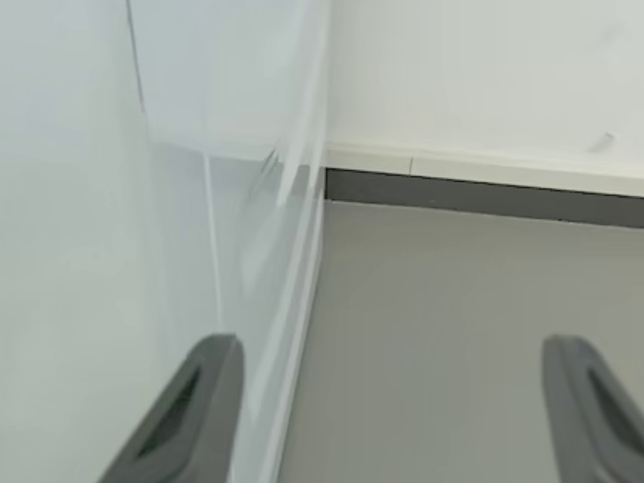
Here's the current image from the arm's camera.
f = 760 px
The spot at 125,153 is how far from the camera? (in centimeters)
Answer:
approx. 21.2 cm
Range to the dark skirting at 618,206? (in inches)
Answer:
approx. 34.0 in
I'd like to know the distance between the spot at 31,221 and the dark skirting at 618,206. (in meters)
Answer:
approx. 0.766 m
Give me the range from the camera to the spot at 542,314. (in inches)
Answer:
approx. 29.9 in
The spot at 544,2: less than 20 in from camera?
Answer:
no
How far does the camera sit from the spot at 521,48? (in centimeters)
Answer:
approx. 78.8 cm
